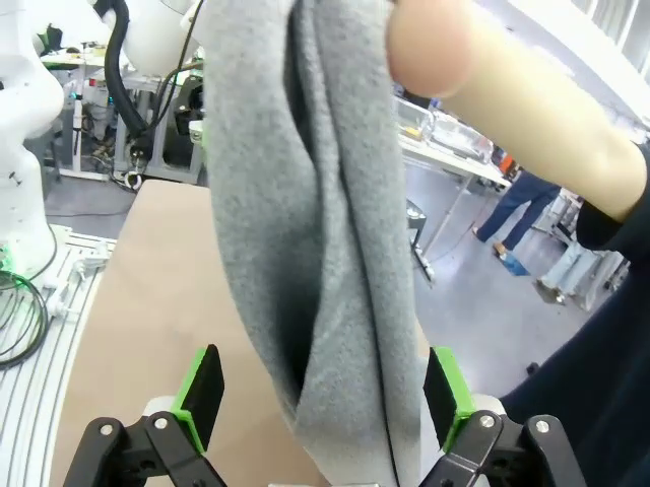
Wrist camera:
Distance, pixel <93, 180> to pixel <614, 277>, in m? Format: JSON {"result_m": 5.39}
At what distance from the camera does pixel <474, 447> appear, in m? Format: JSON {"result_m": 0.08}
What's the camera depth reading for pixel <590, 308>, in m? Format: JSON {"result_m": 3.08}
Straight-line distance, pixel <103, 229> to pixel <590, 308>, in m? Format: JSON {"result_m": 4.28}
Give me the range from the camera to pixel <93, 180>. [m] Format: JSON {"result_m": 2.17}
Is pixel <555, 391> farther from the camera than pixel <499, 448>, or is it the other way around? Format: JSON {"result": "pixel <555, 391>"}
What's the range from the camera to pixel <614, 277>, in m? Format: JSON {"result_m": 3.49}
